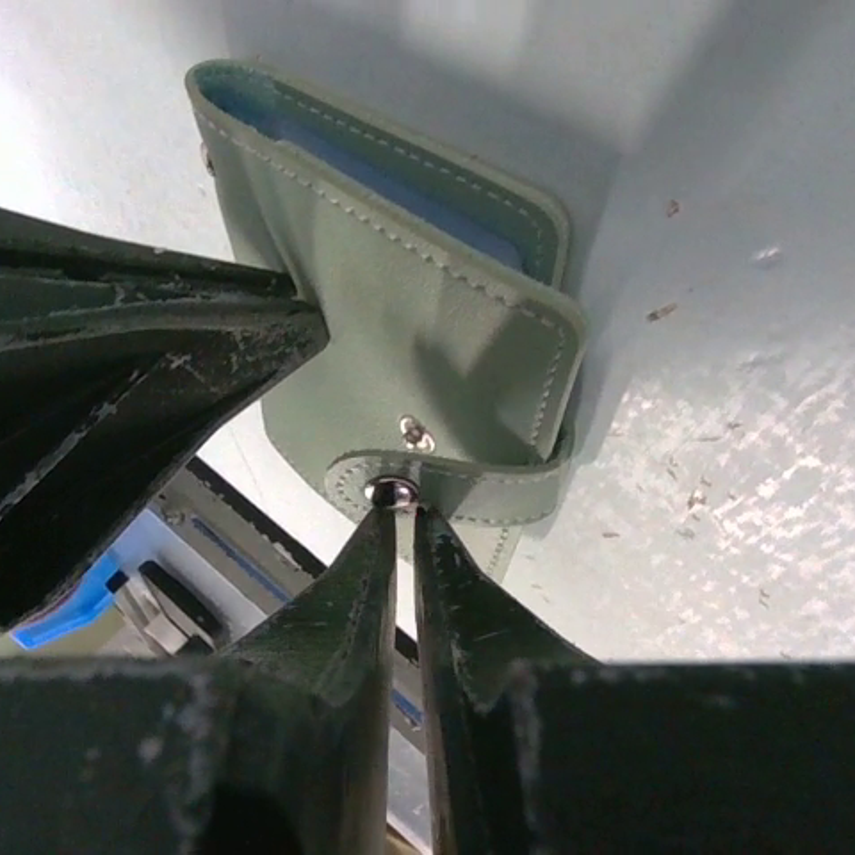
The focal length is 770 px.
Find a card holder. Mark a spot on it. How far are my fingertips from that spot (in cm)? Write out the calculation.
Where the fingertips would meet: at (404, 519), depth ≈ 14.9 cm
Card holder: at (412, 287), depth ≈ 12.0 cm
Forward = object depth - fingertip depth = 12.0 - 14.9 = -2.9 cm
Right of the fingertips ≈ 0.1 cm
Down from the fingertips ≈ -4.0 cm
Distance = √(forward² + right² + down²) = √((-2.9)² + 0.1² + (-4.0)²) = 4.9 cm
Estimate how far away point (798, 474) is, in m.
0.115
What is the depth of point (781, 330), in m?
0.100
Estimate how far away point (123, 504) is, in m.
0.142
